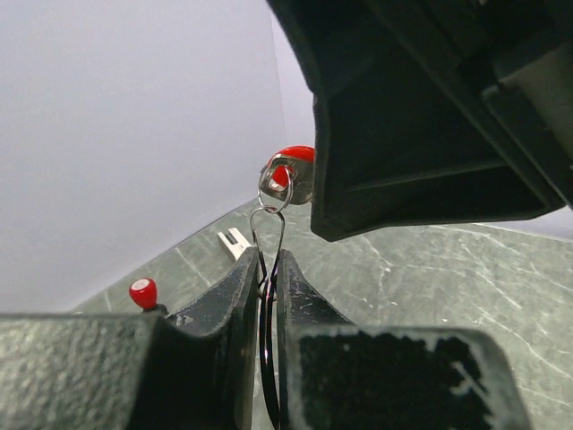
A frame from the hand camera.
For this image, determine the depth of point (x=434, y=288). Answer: Approximately 0.50 m.
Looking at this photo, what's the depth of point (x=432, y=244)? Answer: Close to 0.59 m.
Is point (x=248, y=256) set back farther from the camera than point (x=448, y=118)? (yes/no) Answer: Yes
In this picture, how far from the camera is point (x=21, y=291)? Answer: Looks like 0.53 m.
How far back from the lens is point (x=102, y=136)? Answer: Its depth is about 0.57 m.
